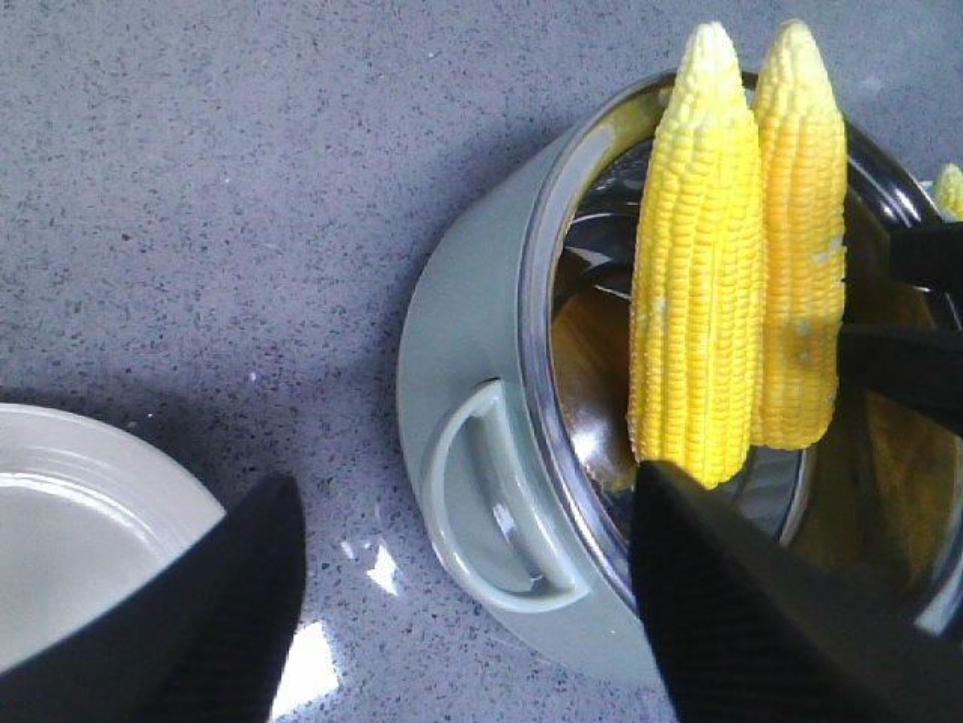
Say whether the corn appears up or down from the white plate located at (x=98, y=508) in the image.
up
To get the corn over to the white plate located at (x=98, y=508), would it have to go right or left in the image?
left
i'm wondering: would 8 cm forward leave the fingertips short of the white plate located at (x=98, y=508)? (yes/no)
Yes.
